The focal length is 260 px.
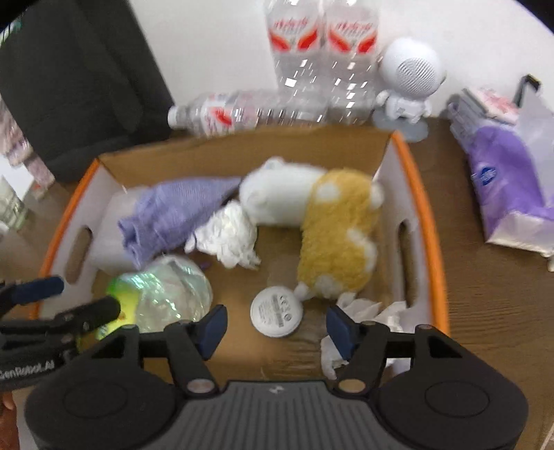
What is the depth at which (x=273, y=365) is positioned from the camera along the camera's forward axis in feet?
0.600

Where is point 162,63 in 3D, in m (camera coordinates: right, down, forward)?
(-0.170, -0.276, 0.278)

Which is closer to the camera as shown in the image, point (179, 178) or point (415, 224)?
point (415, 224)

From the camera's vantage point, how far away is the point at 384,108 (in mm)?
288

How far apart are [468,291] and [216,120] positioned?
0.322 metres

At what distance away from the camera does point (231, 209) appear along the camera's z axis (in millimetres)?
219

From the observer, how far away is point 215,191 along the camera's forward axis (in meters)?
0.222

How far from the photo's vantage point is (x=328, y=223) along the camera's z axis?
175 mm

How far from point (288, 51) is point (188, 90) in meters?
0.185

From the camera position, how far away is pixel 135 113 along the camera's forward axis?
0.264m

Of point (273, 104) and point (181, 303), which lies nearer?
point (181, 303)

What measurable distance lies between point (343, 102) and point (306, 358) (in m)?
0.291

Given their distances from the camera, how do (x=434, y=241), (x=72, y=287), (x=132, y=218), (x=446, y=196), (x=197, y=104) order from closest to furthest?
1. (x=434, y=241)
2. (x=132, y=218)
3. (x=72, y=287)
4. (x=446, y=196)
5. (x=197, y=104)

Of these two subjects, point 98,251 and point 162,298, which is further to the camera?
point 98,251

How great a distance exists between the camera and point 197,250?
23.3cm

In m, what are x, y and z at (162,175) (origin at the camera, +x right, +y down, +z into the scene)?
(-0.130, -0.084, 0.263)

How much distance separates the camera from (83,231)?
225 mm

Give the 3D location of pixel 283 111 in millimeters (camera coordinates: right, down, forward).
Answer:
(6, -146, 245)

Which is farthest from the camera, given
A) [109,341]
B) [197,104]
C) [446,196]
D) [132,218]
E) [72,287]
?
[197,104]

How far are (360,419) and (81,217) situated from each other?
30.0cm

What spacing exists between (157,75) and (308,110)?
0.245m

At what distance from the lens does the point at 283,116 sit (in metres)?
0.244

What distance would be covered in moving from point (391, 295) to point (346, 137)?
0.454 ft
